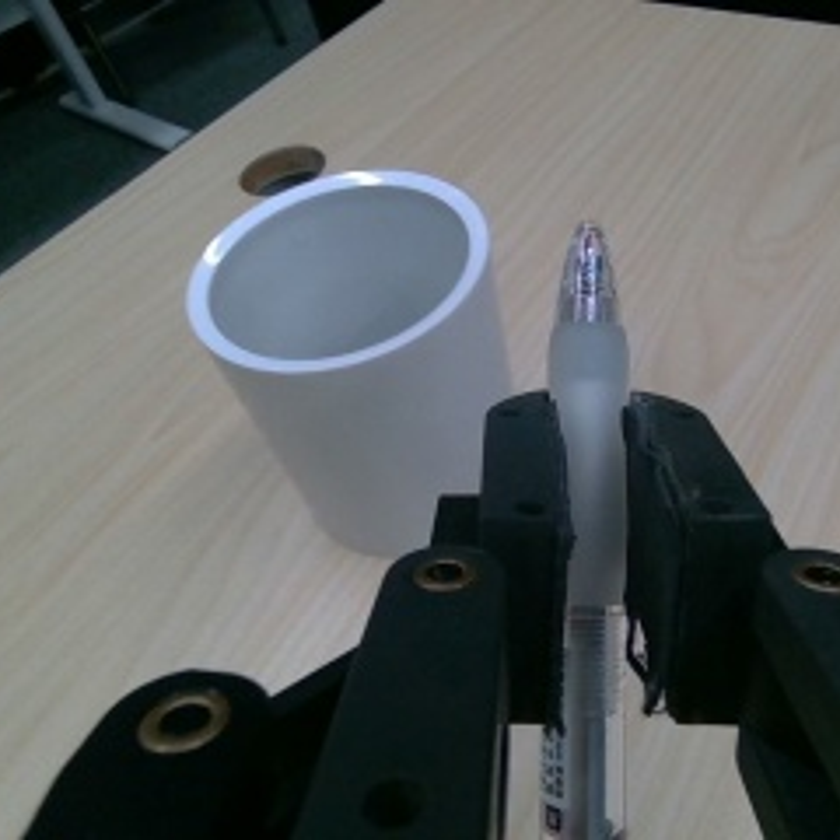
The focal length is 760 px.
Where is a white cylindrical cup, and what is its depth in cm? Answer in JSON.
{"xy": [351, 358], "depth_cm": 19.1}
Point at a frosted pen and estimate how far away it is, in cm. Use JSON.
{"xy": [586, 421], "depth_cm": 11.4}
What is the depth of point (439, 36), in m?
0.51
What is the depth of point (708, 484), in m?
0.08
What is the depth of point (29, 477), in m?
0.31
